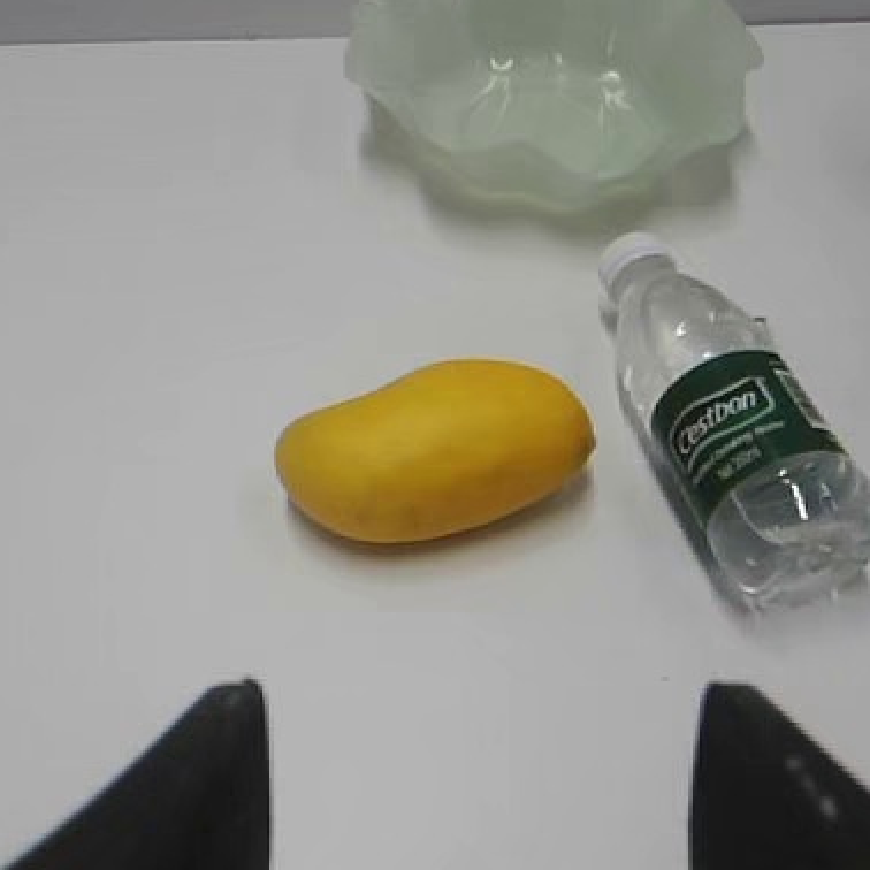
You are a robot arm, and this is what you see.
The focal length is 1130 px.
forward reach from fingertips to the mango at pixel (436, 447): 0.278 m.
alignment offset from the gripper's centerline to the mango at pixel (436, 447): Left 0.010 m, down 0.063 m.
